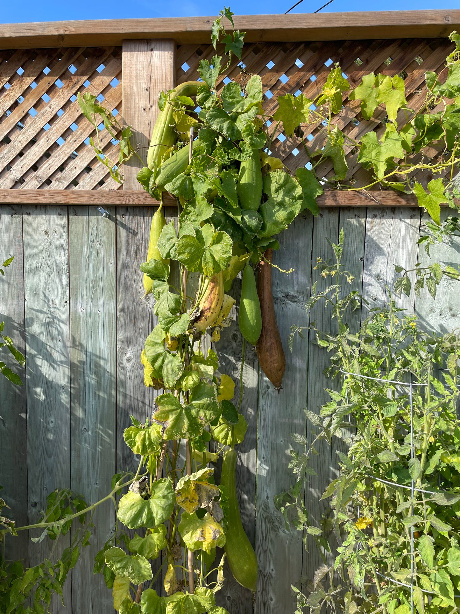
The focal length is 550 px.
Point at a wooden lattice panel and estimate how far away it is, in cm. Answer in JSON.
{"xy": [311, 80], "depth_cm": 160.6}
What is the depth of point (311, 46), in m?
1.602
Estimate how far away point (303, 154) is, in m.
1.599
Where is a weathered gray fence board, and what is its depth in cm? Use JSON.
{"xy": [317, 380], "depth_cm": 163.2}
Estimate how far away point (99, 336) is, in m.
1.673
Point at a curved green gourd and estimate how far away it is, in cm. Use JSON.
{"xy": [236, 530], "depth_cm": 154.3}
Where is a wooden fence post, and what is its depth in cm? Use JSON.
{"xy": [145, 92], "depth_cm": 160.2}
